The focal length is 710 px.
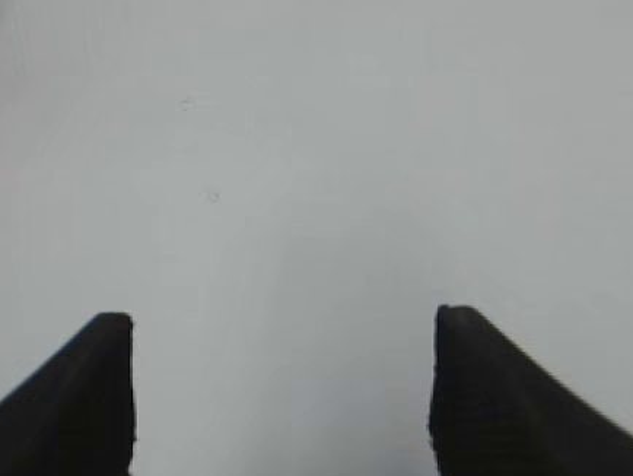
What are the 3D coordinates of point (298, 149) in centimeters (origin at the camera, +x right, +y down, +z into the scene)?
(-1.2, -5.6, 44.9)

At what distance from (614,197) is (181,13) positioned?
32.0 cm

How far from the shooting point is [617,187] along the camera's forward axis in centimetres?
44.7

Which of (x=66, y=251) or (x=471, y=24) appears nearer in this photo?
(x=66, y=251)

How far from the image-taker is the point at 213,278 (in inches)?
15.43

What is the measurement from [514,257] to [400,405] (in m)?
0.11

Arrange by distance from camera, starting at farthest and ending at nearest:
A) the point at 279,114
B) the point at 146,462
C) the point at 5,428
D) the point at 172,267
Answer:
1. the point at 279,114
2. the point at 172,267
3. the point at 146,462
4. the point at 5,428

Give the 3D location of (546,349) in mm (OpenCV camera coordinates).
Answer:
(120, 58, 381)

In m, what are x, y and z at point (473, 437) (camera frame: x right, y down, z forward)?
(0.022, 0.027, 0.101)

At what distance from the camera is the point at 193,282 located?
390mm

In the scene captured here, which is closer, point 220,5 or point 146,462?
point 146,462

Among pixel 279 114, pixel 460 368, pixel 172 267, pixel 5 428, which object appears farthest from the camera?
pixel 279 114

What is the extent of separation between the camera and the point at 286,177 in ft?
1.43

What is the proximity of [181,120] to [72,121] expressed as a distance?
0.07 metres

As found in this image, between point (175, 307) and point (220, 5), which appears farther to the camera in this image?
point (220, 5)

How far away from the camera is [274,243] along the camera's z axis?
40.8 centimetres

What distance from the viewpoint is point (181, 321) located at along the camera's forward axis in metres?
0.38

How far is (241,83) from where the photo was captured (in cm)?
47.8

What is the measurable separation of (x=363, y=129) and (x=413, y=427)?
0.20 meters

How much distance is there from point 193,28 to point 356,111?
0.450 feet

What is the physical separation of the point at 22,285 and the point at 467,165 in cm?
27.0

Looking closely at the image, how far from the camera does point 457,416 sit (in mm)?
108

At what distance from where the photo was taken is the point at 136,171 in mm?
429
